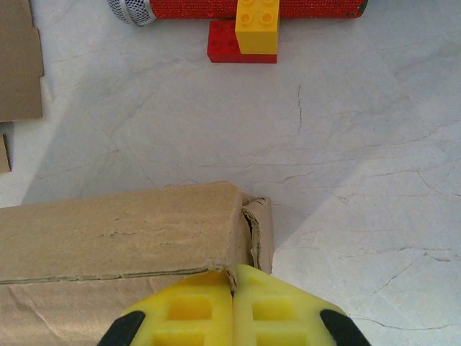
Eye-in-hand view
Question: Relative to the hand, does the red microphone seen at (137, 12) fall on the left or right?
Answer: The side of the gripper that the red microphone seen at (137, 12) is on is the left.

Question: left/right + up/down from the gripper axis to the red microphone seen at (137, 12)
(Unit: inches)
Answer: The in-plane displacement from the gripper axis to the red microphone seen at (137, 12) amounts to 3.3 in to the left and 3.6 in up.

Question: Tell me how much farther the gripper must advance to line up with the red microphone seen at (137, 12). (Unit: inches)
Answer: The fingertips would draw level with the red microphone seen at (137, 12) after a forward move of 8.9 in.

